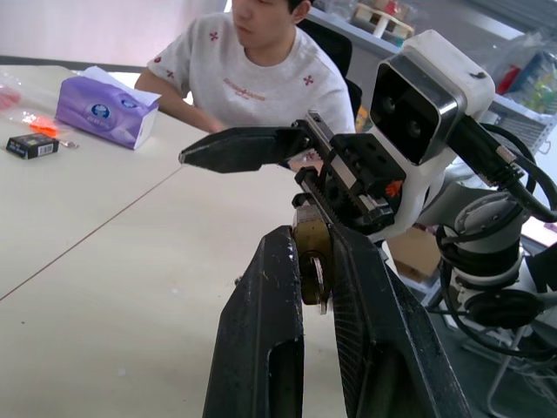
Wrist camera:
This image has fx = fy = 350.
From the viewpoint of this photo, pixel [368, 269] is 72 millimeters away.
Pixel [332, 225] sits 98 millimeters from the camera.
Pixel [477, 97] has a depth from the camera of 138 millimeters.
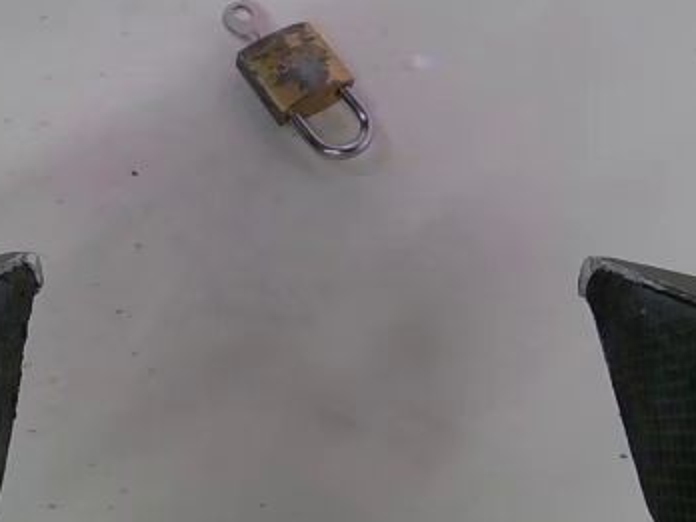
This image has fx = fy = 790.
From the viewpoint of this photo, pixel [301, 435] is 154 millimeters away.
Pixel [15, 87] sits 194 millimeters from the camera.
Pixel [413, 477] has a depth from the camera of 147 millimeters.
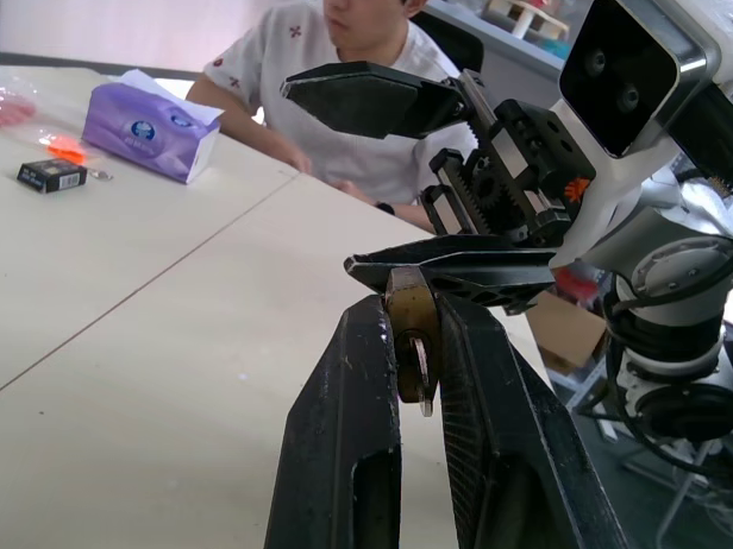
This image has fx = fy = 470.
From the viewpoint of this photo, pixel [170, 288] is 352 millimeters away.
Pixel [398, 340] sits 92 millimeters from the camera.
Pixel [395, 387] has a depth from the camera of 66 millimeters.
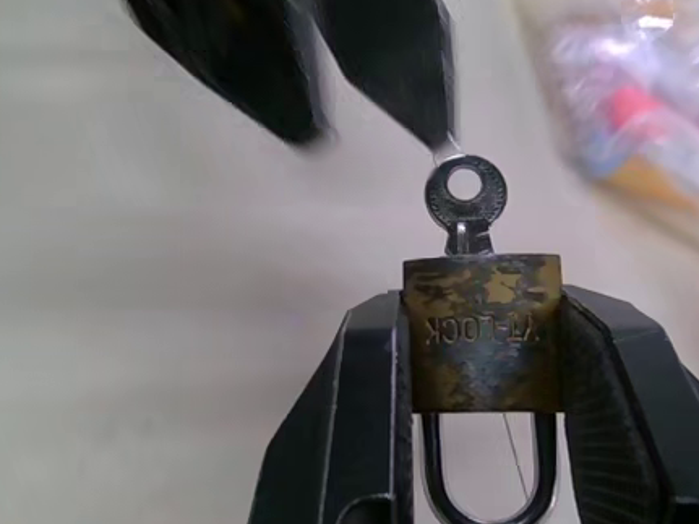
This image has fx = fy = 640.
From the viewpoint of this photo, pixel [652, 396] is 63 millimeters away.
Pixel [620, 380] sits 67 millimeters from the camera.
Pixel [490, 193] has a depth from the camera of 106 millimeters.
